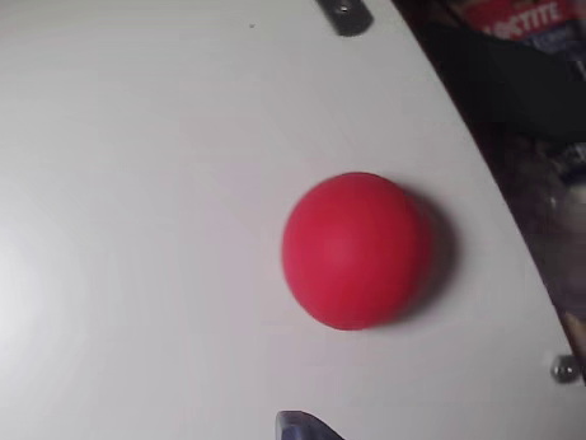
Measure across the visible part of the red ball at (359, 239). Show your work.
True span ≈ 5.8 cm
Edge pixels: (359, 173), (359, 330)
Span in pixels = 330 − 173 = 157 px
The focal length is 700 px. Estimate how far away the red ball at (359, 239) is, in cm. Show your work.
Distance = focal length × true span / span in pixels = 700 × 5.8 / 157 = 25.9 cm
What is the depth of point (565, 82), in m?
0.45
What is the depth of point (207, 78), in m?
0.30
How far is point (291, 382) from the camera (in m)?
0.30
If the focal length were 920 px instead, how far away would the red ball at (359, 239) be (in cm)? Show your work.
Distance = focal length × true span / span in pixels = 920 × 5.8 / 157 = 34.0 cm
